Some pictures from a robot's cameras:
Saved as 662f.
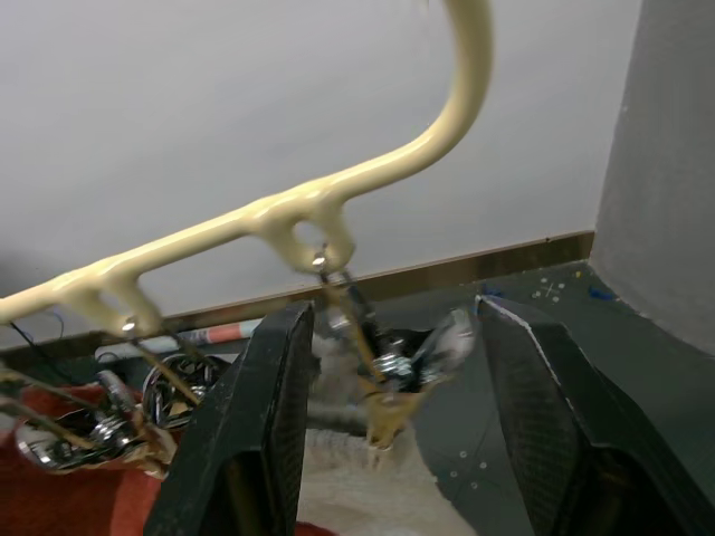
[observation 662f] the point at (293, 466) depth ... 7.5 centimetres
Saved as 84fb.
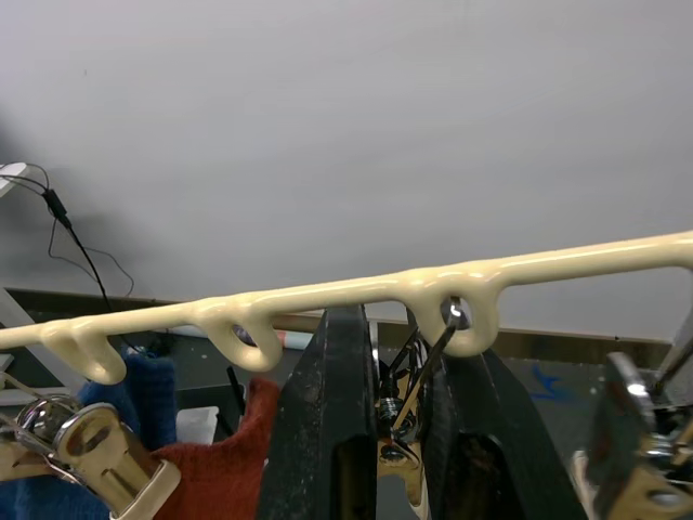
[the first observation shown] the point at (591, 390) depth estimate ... 6.7 centimetres
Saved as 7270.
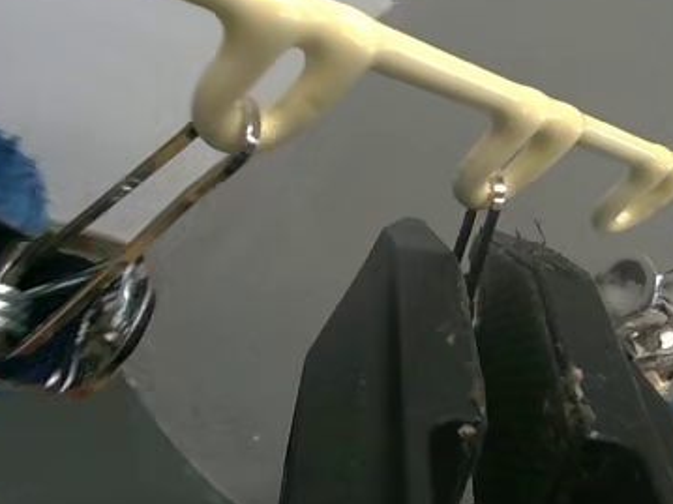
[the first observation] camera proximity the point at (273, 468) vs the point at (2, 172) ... The point at (273, 468)
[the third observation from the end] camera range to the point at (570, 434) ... 6.4 centimetres
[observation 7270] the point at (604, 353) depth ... 7.1 centimetres
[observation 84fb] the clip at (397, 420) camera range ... 7.5 centimetres
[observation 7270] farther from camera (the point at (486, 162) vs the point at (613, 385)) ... The point at (486, 162)
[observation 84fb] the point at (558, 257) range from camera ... 6.3 centimetres
